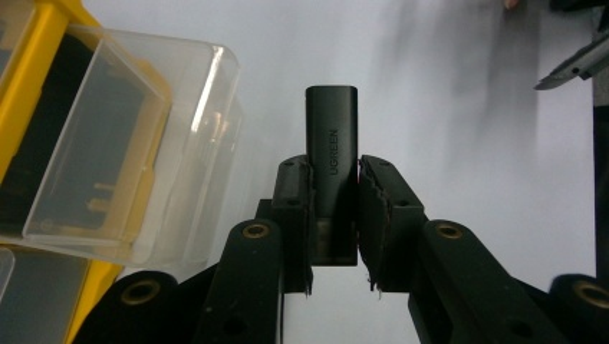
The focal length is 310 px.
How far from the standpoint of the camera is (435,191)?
0.24 metres

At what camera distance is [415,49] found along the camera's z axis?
268 millimetres

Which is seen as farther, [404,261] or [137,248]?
[137,248]

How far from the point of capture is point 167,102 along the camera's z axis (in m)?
0.25

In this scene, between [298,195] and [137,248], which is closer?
[298,195]

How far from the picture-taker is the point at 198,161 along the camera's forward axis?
155 mm

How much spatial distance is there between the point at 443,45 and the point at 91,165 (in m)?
0.28

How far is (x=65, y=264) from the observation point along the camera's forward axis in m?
0.20

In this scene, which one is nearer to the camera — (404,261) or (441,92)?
(404,261)

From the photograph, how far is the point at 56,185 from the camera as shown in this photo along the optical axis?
16.0cm

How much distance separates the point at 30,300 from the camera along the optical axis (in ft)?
0.58

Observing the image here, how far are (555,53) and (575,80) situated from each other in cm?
2.8

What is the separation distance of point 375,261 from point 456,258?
0.02 metres

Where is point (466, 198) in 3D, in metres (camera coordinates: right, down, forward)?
(0.122, 0.020, 0.234)

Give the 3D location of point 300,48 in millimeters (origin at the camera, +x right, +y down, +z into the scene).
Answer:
(-3, -111, 277)

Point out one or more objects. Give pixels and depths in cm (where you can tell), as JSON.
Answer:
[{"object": "pulled-out clear drawer", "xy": [137, 144]}, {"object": "black adapter", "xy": [331, 144], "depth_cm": 9.4}]

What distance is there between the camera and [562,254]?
0.22 m

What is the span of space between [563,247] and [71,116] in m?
0.32
